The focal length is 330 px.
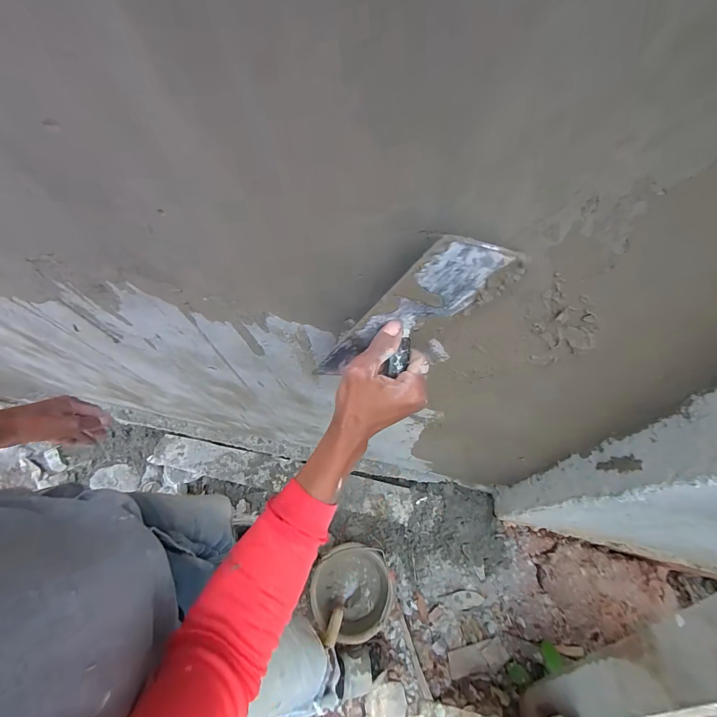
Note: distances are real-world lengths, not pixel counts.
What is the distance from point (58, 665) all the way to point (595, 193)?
1.517 ft

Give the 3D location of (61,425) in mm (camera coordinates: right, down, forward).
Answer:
(-455, 103, 504)

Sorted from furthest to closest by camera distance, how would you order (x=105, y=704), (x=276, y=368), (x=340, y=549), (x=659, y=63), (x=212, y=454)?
(x=212, y=454), (x=340, y=549), (x=276, y=368), (x=105, y=704), (x=659, y=63)

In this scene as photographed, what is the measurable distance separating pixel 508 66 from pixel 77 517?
20.71 inches

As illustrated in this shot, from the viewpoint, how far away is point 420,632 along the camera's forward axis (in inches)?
42.02

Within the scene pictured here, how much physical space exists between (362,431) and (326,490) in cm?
7.1

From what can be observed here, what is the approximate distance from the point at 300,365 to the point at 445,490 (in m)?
0.90

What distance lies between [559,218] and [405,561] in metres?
1.23

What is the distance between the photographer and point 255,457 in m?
1.32

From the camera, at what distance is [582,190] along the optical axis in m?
0.22

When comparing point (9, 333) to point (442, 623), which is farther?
point (442, 623)

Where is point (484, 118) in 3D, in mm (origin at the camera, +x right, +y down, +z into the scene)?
(77, -147, 202)

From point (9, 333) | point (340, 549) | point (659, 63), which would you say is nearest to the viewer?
point (659, 63)

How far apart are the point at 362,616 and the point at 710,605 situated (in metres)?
0.87

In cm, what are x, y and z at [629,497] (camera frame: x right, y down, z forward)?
(39.5, 20.2, 47.8)

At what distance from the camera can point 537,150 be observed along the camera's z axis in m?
0.21

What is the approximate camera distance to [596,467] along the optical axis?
54.9 centimetres

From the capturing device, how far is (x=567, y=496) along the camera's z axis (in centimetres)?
62.7

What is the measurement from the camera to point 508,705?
0.94 metres

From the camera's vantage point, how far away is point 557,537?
109.9cm

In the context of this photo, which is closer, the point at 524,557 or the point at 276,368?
the point at 276,368

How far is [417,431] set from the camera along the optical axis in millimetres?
744

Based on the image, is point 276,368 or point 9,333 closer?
point 276,368
